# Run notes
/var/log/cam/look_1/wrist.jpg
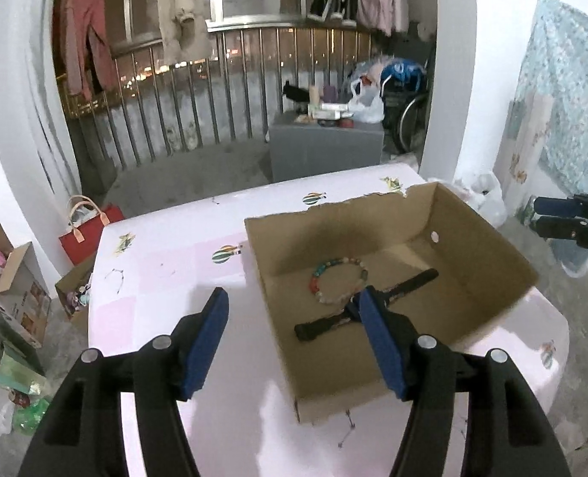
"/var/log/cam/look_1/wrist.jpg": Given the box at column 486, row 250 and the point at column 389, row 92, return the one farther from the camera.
The point at column 389, row 92
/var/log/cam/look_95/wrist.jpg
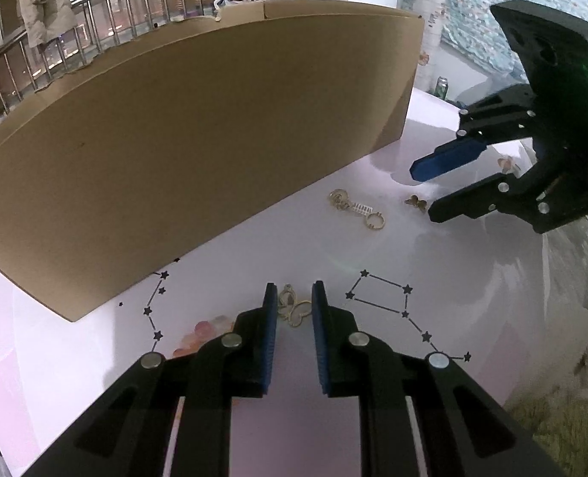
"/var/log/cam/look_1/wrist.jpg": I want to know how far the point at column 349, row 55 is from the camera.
193cm
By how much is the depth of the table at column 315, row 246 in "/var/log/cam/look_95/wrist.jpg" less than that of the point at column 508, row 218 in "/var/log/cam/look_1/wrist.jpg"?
106cm
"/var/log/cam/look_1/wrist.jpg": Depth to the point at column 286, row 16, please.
158cm
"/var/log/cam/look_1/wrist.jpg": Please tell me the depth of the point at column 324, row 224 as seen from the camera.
35cm
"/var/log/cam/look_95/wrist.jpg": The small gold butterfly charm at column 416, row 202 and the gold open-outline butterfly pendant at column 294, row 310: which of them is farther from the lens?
The small gold butterfly charm
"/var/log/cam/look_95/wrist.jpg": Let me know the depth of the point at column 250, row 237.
16cm
